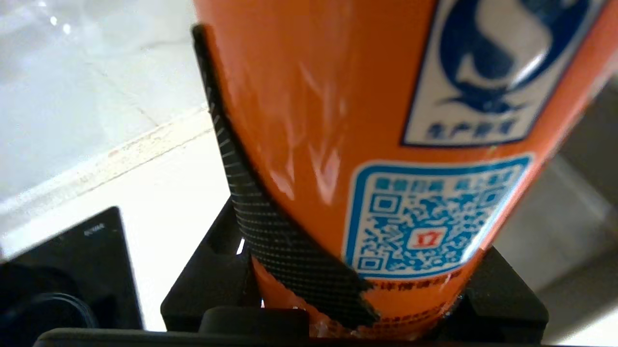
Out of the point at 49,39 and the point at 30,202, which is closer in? point at 49,39
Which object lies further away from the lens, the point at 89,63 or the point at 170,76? point at 170,76
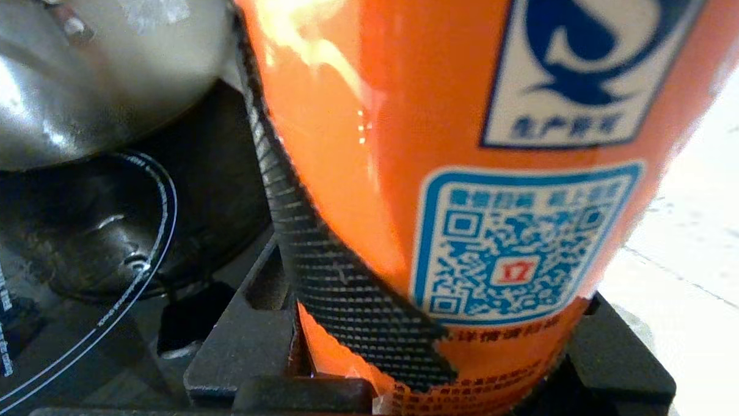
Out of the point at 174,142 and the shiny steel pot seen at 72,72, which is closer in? shiny steel pot seen at 72,72
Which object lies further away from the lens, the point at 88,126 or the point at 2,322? point at 88,126
